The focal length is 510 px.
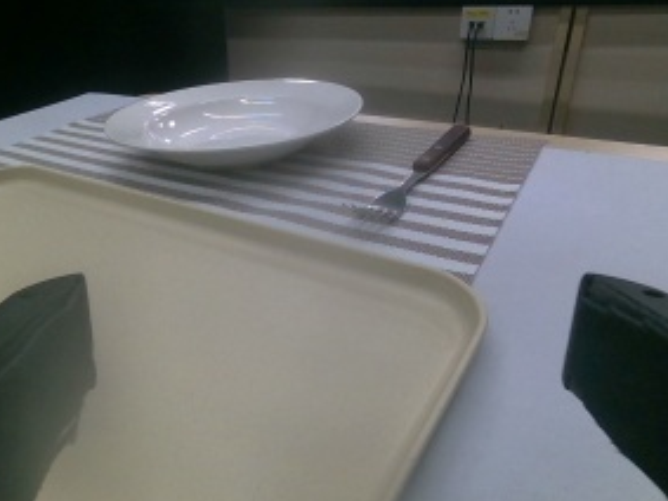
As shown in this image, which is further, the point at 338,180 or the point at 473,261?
the point at 338,180

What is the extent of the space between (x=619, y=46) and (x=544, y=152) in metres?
1.146

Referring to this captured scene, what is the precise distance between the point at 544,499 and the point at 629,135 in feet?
4.825

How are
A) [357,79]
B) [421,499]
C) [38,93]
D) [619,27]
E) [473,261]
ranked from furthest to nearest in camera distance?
1. [357,79]
2. [619,27]
3. [38,93]
4. [473,261]
5. [421,499]

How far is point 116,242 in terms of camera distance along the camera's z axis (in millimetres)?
289

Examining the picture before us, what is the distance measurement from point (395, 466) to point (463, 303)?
0.087 metres

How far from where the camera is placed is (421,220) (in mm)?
315

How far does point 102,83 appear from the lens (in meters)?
1.035

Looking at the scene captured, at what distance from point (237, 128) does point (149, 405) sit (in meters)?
0.337

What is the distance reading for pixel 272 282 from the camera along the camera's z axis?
0.251m

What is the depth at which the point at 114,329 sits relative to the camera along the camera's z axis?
21.9cm

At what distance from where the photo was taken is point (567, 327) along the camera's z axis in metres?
0.226

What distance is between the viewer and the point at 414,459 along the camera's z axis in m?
0.151

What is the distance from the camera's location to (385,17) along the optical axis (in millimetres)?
1478

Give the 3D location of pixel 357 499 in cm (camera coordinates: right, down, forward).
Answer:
(0.7, 7.2, 14.8)

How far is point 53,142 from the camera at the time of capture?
1.547ft

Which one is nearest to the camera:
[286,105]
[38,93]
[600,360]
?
[600,360]

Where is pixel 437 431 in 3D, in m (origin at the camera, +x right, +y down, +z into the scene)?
(0.035, 0.061, 0.177)

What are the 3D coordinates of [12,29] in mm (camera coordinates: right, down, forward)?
(-560, -387, 844)

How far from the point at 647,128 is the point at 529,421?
1440 mm

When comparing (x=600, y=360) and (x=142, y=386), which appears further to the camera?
(x=142, y=386)

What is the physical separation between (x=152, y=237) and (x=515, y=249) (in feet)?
0.667
